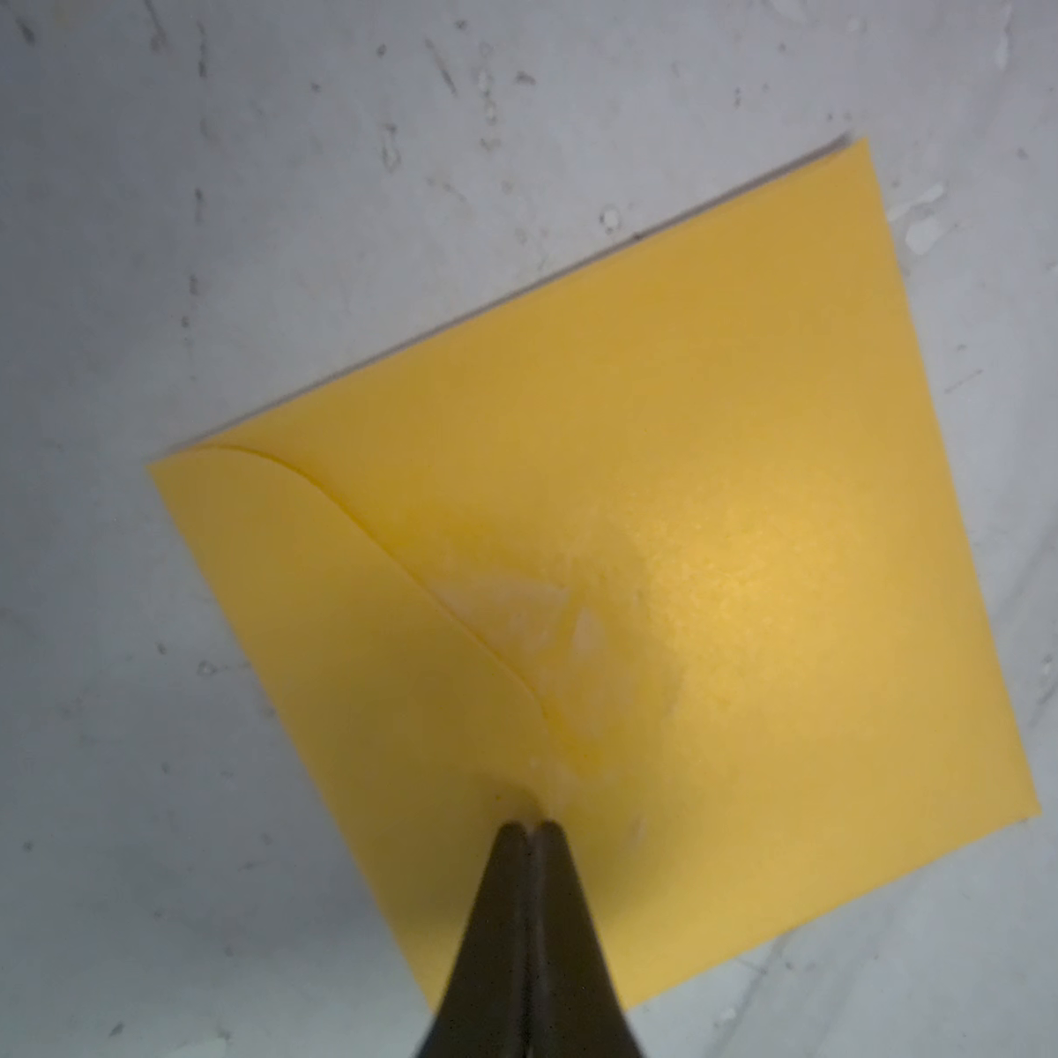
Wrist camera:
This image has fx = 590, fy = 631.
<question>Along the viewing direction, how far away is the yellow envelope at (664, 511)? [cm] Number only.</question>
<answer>9</answer>
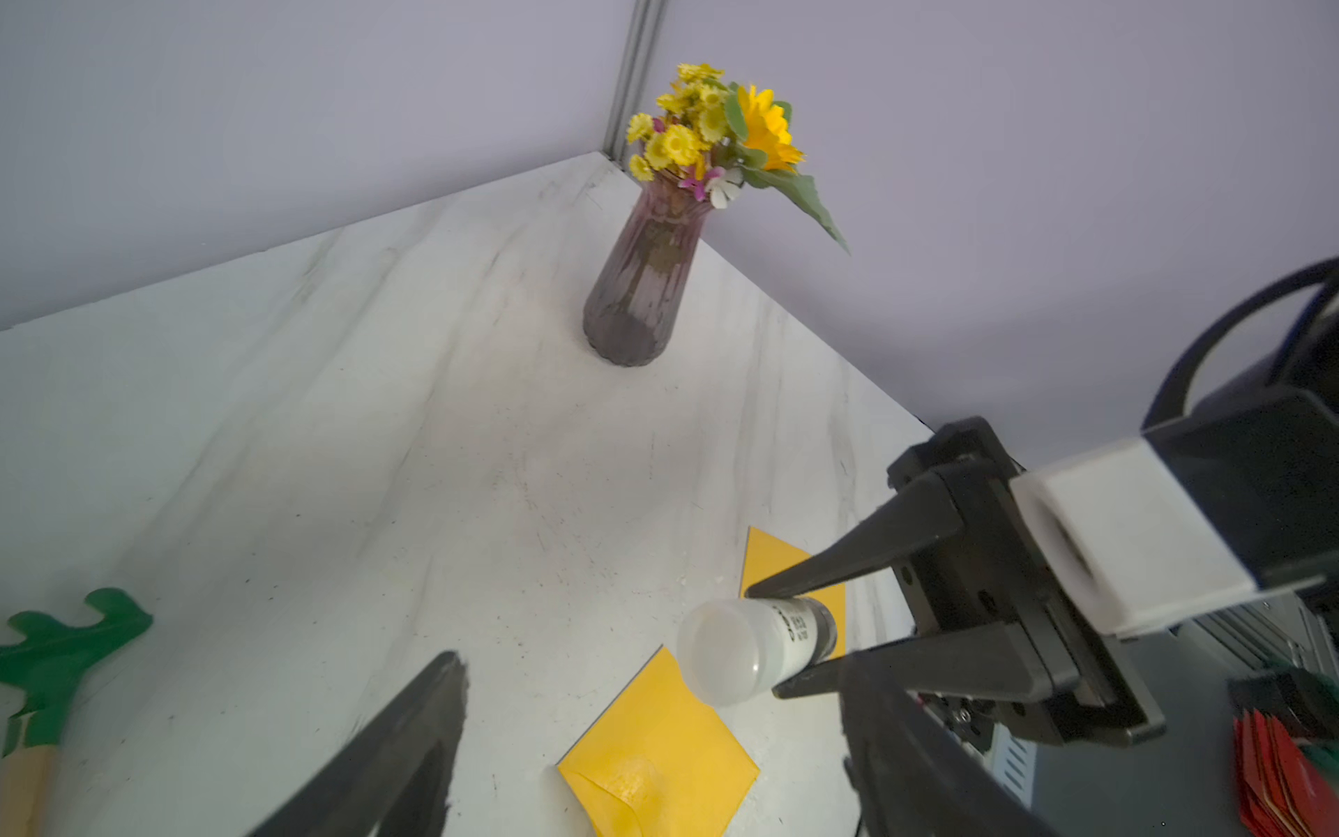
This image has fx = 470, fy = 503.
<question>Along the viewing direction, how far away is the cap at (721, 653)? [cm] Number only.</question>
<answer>13</answer>
